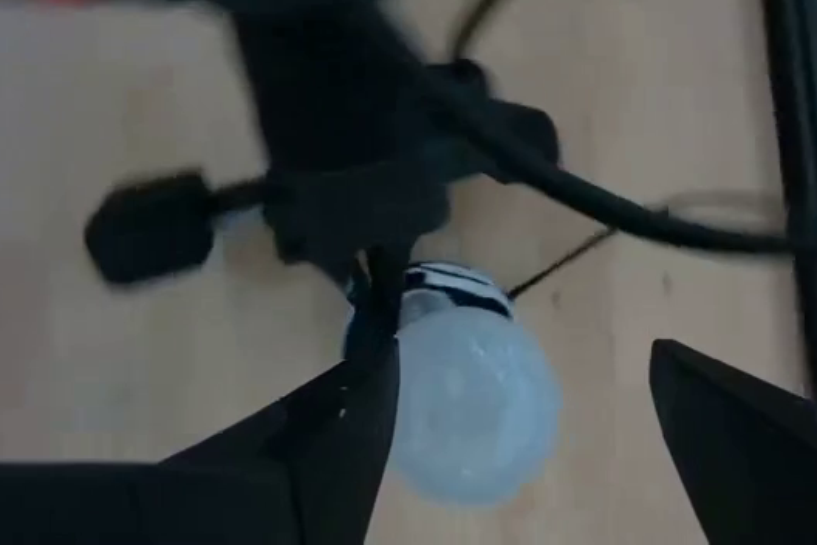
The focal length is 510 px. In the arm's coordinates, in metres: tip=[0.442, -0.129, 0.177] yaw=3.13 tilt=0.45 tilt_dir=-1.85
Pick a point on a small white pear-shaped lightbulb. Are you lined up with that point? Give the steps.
Small white pear-shaped lightbulb: at (469, 394)
Where the gripper would land: (494, 340)
Error right in the image ≈ -0.008 m
Error up in the image ≈ -0.015 m
Image right, in the arm's axes = (cos(yaw), sin(yaw)) = (cos(3.13), sin(3.13)) = (-1.000, 0.012)
Image up, in the arm's axes = (-sin(yaw), cos(yaw)) = (-0.012, -1.000)
Move = error right * image right + error up * image up = -0.008 * (-1.000, 0.012) + (-0.015) * (-0.012, -1.000) = (0.008, 0.015) m
Goal = tip + move = (0.442, -0.129) + (0.008, 0.015) = (0.450, -0.114) m
Distance to move = sqrt(0.008^2 + 0.015^2) = 0.017 m
Lined up (within 0.02 m)? 0.017 < 0.02, so yes
